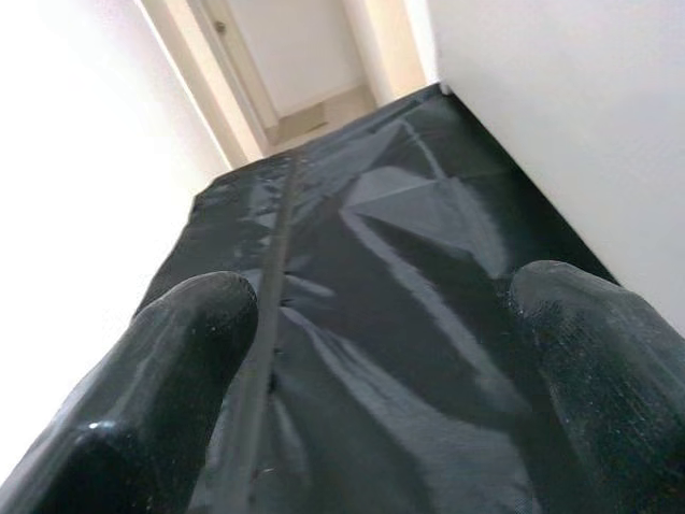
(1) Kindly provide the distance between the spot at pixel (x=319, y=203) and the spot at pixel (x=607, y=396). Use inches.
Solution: 13
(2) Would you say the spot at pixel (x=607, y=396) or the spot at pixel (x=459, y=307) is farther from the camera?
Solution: spot at pixel (x=459, y=307)
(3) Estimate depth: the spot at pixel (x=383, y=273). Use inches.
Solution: 11
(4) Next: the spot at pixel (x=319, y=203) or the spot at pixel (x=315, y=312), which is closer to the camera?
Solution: spot at pixel (x=315, y=312)
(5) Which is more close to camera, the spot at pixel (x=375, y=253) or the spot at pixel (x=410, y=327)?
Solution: spot at pixel (x=410, y=327)
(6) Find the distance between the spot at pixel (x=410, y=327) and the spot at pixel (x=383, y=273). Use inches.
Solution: 2
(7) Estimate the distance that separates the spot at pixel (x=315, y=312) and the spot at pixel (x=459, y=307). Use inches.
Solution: 3
